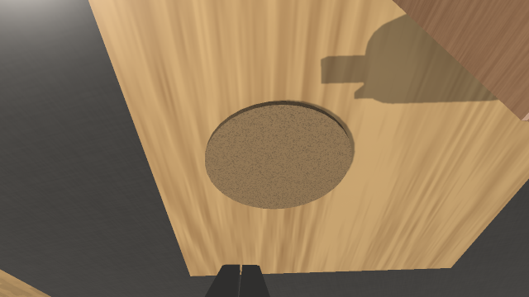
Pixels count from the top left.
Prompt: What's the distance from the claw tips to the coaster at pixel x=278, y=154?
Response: approx. 9.8 cm

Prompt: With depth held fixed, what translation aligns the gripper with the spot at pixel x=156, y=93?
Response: left by 5.3 cm and up by 3.2 cm

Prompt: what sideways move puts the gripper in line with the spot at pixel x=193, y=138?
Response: left by 3.8 cm

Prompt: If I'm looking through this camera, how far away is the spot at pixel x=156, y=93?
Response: approx. 16.8 cm

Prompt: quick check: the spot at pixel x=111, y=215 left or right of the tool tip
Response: left

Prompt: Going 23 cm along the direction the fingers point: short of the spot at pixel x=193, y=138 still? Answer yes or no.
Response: no

